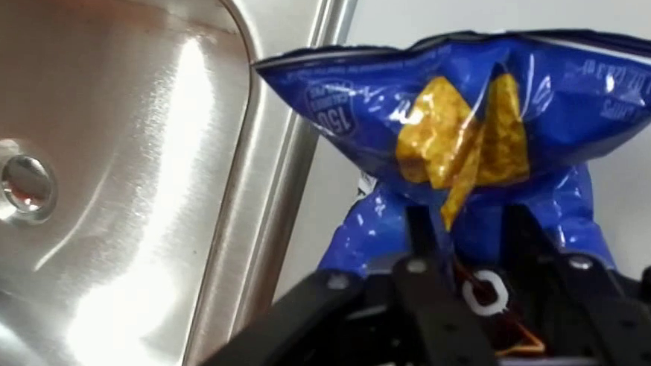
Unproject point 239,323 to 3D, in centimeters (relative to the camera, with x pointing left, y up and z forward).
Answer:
(4.1, -6.7, 26.5)

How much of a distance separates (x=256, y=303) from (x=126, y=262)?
166 mm

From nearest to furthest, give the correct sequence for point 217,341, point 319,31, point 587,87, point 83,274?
1. point 587,87
2. point 319,31
3. point 217,341
4. point 83,274

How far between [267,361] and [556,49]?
103mm

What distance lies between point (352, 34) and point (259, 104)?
51mm

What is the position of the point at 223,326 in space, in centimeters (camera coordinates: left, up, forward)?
(4.9, -6.9, 26.8)

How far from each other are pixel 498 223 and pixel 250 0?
14.1 centimetres

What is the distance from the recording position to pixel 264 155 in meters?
0.247

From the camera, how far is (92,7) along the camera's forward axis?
0.362m

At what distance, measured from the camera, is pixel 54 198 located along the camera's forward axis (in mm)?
399

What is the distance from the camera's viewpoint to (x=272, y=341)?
0.102m

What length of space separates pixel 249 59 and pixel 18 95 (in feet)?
0.765

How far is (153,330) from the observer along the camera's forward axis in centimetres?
39.6

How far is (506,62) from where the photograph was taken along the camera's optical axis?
0.453ft

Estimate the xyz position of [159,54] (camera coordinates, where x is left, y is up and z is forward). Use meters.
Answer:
(0.104, 0.081, 0.355)

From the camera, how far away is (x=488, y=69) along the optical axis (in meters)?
0.138

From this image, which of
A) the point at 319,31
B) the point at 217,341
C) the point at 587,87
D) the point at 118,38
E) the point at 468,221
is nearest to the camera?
the point at 587,87

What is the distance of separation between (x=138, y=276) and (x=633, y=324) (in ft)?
1.158

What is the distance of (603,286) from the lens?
0.367 feet

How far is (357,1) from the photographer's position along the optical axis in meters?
0.230

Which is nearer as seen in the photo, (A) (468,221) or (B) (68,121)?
(A) (468,221)

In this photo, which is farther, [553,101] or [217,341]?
[217,341]
